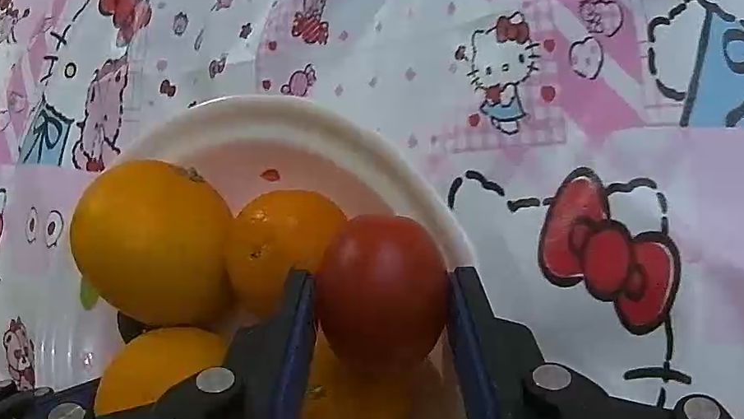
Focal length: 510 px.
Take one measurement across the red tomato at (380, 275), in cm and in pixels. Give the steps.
True size ≈ 3.8 cm
Edges: (379, 214), (384, 372)
Size in pixels = sqrt((384 - 379)^2 + (372 - 214)^2) = 158 px
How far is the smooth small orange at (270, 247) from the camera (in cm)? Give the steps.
True size ≈ 3.9 cm
Edges: (233, 286), (321, 195)
Size in pixels = sqrt((321 - 233)^2 + (286 - 195)^2) = 127 px
Distance from the camera = focal length * true size / size in pixels = 510 * 3.9 / 127 = 15.7 cm
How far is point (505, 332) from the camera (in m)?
0.093
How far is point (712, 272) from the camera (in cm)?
10.8
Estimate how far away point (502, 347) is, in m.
0.088
